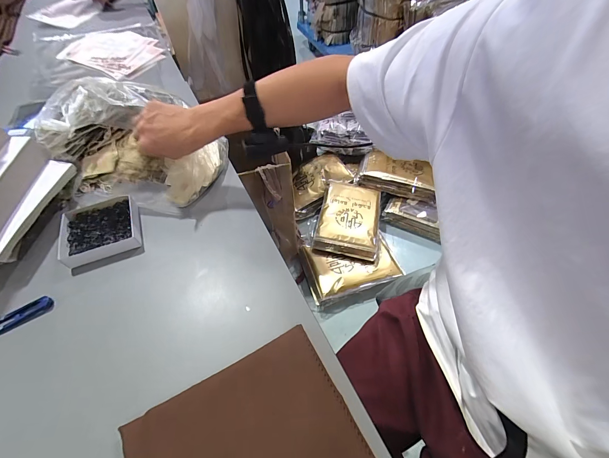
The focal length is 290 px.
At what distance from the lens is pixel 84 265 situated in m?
0.439

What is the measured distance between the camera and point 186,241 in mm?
467

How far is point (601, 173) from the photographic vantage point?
0.173 metres

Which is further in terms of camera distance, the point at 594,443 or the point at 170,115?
the point at 170,115

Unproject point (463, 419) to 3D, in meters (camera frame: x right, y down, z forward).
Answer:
(0.217, 0.258, 0.392)

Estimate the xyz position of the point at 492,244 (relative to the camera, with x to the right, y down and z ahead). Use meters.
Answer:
(0.188, 0.016, 0.288)

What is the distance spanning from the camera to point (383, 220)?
1.300 metres

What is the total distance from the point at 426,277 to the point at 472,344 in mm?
351

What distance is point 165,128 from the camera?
42.9 cm

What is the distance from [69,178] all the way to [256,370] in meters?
0.482

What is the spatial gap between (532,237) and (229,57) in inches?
38.74

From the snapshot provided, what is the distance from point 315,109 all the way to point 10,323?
50.9cm

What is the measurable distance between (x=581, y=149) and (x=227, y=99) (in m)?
0.398

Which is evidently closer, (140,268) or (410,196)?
(140,268)

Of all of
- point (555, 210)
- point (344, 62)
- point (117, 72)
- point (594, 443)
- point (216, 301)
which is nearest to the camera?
point (555, 210)

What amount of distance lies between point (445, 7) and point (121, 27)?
4.011ft

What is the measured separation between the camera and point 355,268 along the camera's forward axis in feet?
3.624

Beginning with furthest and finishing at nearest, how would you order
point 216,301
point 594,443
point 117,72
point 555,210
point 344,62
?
point 117,72 → point 216,301 → point 344,62 → point 594,443 → point 555,210

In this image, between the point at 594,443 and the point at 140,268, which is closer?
the point at 594,443

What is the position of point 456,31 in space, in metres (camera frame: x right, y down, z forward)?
(0.131, -0.170, 0.248)

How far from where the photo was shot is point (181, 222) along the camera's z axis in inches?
19.38

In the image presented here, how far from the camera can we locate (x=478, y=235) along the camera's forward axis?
0.291 metres

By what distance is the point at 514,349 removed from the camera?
0.293m
